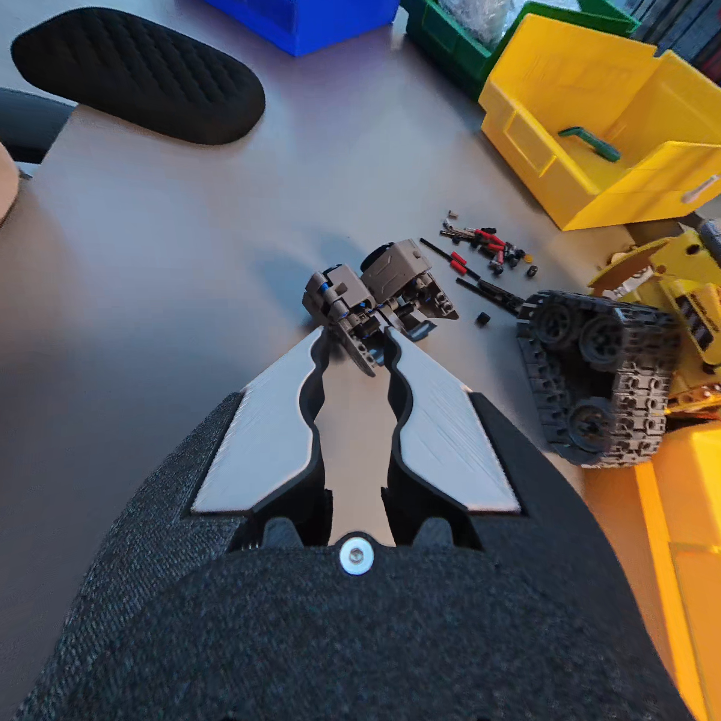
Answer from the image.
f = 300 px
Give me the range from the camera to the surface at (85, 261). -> 188 millimeters.
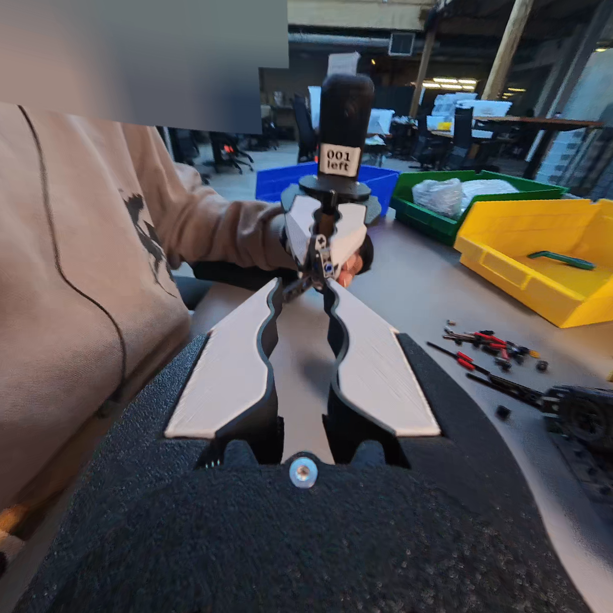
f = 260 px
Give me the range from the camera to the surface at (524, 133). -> 3364 millimeters.
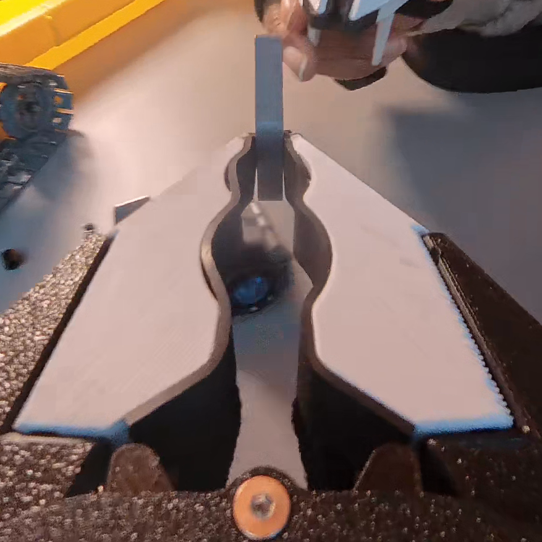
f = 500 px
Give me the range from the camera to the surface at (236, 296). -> 224 millimeters.
